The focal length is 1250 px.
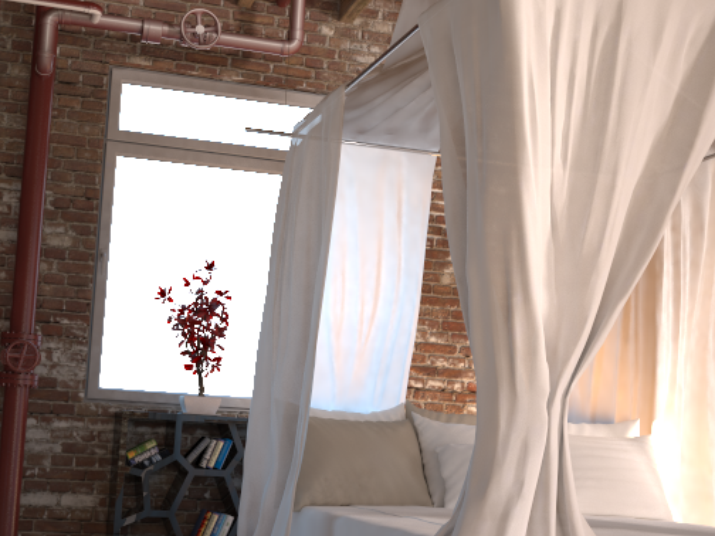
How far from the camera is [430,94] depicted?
5.43m

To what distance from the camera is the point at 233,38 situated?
6469mm

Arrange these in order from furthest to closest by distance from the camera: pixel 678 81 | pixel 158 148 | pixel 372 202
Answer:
pixel 158 148 → pixel 372 202 → pixel 678 81

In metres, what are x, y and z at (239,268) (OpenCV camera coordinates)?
(-0.65, 0.01, 6.83)

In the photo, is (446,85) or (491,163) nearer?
(491,163)

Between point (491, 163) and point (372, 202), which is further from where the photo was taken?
point (372, 202)

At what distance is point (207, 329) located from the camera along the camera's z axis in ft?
21.3

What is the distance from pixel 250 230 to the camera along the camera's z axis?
688 cm

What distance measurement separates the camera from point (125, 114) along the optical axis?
6.74 metres

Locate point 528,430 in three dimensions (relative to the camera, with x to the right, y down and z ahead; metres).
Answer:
(0.46, 0.43, 3.31)

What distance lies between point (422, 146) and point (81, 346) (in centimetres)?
209

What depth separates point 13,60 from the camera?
650 cm

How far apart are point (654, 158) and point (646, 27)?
36cm

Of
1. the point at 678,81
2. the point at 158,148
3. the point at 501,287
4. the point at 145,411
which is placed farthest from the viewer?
the point at 158,148

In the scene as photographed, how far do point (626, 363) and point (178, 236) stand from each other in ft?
8.08

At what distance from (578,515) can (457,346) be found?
3.75 m

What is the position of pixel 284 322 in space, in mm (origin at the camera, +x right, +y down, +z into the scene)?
(-302, 228, 5181)

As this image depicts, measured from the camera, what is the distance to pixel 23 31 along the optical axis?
21.5 ft

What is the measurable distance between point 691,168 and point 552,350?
0.65 m

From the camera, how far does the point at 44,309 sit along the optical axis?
6.40m

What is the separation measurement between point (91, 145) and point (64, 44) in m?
0.55

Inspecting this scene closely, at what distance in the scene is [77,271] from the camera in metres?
6.48

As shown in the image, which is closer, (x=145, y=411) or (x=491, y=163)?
(x=491, y=163)
